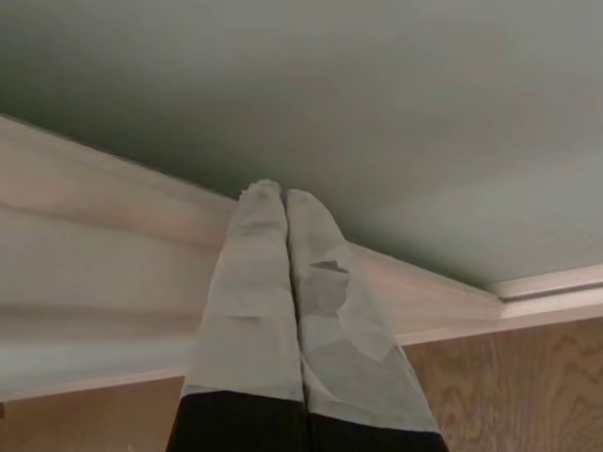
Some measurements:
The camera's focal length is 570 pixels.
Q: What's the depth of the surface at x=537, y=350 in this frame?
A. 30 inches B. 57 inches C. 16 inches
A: A
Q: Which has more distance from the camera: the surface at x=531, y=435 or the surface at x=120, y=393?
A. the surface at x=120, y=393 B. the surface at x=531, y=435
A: A
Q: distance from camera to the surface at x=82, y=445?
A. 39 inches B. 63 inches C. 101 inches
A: A
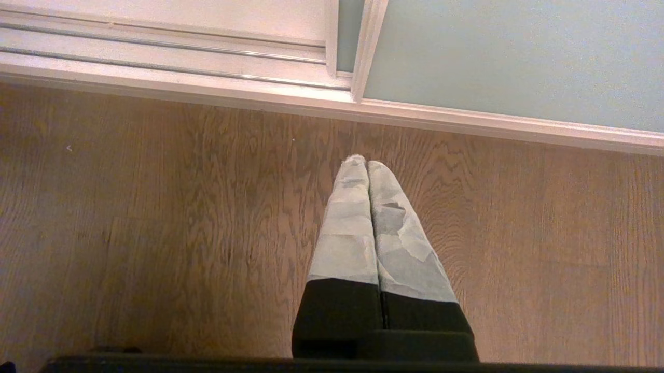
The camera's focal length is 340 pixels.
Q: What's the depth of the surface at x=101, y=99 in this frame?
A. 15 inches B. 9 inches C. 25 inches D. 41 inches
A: C
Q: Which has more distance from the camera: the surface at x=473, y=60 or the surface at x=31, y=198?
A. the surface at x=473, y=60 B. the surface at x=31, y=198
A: B
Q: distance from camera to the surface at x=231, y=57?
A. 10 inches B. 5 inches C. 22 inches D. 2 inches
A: C
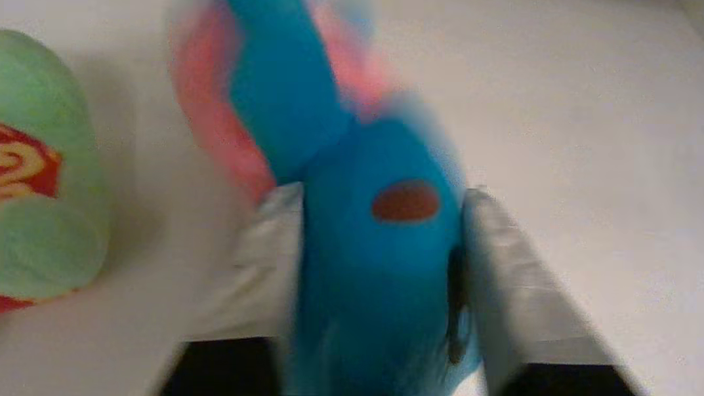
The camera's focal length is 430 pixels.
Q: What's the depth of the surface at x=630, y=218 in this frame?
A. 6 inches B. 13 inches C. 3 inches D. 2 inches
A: B
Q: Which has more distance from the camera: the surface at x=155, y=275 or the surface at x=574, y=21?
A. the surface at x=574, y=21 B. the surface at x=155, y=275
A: A
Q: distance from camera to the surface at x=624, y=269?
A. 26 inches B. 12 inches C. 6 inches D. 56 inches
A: B
